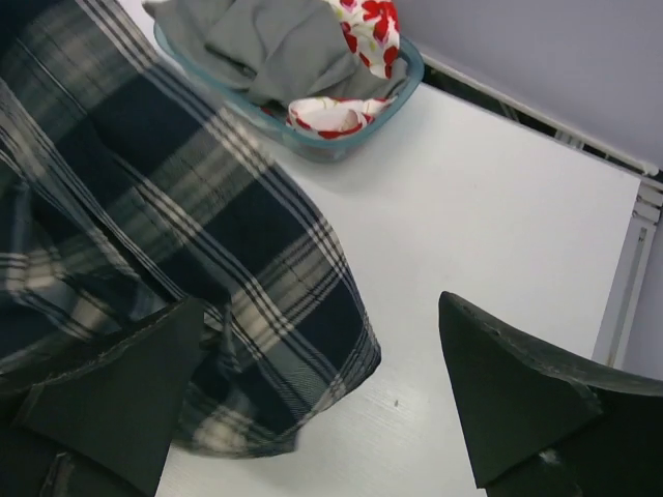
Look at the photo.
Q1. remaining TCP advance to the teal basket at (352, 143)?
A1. Around 0.34 m to go.

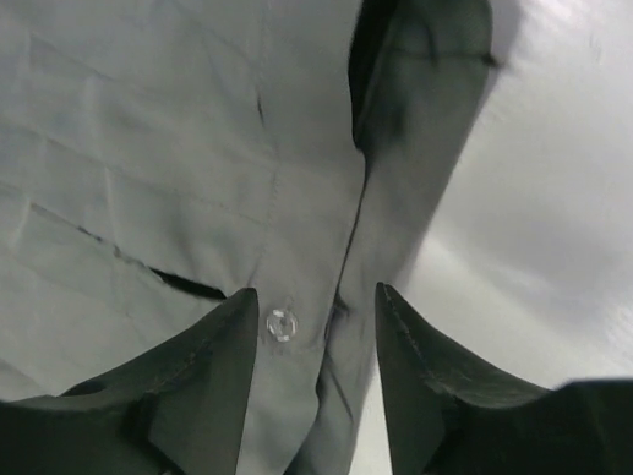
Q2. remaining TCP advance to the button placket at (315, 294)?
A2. Around 0.04 m to go.

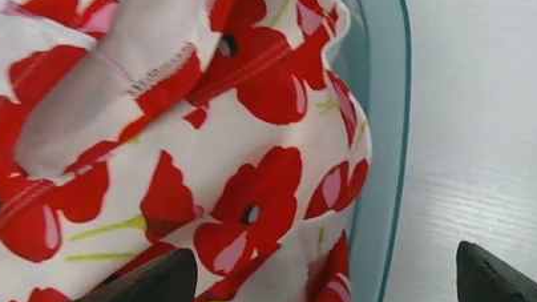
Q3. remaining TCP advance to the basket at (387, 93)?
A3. Around 0.13 m to go.

